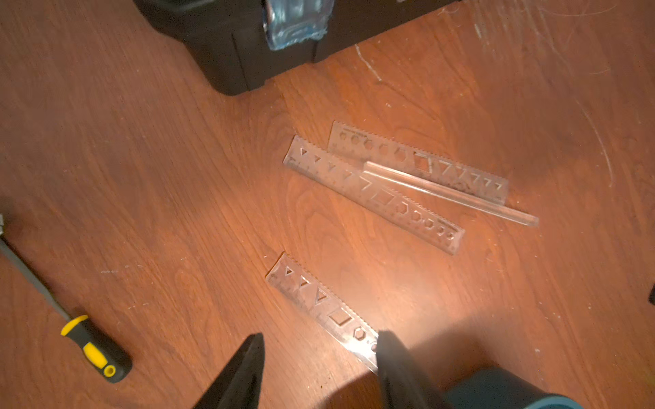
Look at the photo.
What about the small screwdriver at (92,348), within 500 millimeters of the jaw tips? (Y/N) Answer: Y.
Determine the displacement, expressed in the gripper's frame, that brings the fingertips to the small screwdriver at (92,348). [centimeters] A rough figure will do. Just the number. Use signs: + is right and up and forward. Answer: (-20, -10, 6)
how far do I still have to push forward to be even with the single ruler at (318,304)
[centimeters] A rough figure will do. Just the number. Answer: 11
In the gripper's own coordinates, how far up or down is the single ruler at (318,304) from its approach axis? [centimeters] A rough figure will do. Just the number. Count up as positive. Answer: -10
